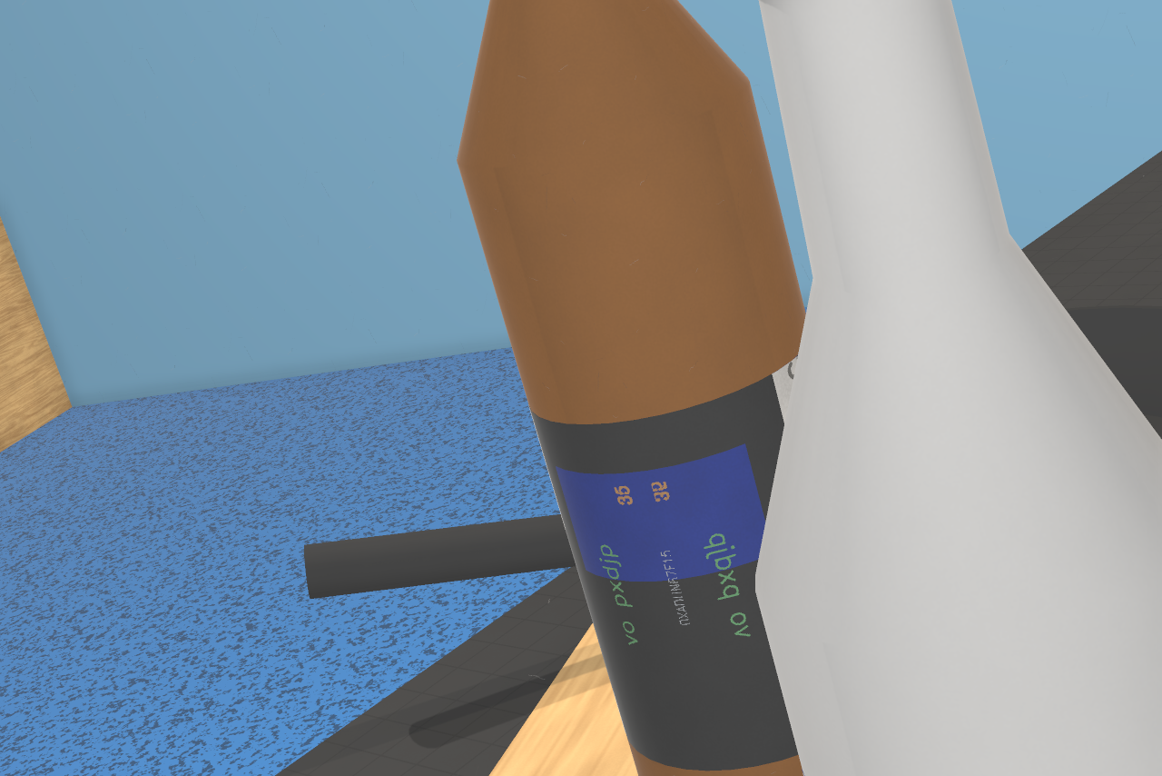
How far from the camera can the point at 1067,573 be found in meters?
0.27

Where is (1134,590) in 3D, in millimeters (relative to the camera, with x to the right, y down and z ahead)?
(84, 31, 275)

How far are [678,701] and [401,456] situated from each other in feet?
8.52

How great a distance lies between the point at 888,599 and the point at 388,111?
10.761 feet

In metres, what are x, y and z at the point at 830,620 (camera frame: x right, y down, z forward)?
(0.039, 0.037, 0.286)

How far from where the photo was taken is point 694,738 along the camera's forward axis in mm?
544

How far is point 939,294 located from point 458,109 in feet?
10.49

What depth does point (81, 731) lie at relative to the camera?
2.39m

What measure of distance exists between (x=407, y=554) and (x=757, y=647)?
8.79 inches

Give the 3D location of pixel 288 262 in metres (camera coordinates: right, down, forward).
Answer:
(-0.600, -0.258, 3.710)

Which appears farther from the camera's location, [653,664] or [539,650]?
[539,650]

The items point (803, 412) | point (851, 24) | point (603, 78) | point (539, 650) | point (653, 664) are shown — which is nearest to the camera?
point (851, 24)

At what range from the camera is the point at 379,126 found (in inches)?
137.95

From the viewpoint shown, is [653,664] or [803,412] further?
[653,664]

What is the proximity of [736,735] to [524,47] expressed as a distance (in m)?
0.21

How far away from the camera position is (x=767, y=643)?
53.0 cm

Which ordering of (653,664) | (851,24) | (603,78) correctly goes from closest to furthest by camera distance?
(851,24), (603,78), (653,664)

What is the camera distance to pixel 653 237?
49.3 centimetres

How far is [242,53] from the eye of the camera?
355.9 cm

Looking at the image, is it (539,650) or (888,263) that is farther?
(539,650)

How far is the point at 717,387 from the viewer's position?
50.8 centimetres

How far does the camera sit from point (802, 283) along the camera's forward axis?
3.29m

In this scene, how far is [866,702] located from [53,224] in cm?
383.7
